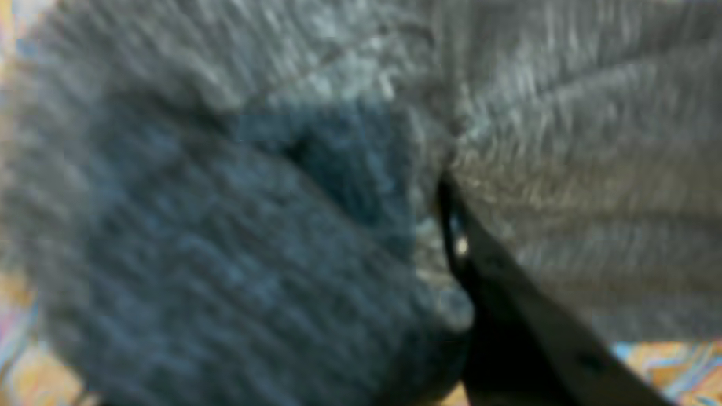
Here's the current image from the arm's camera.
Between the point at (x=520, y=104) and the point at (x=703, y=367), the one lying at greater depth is the point at (x=703, y=367).
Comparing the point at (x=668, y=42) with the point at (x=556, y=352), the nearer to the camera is the point at (x=556, y=352).
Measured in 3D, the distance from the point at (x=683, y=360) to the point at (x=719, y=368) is 2.6 cm.
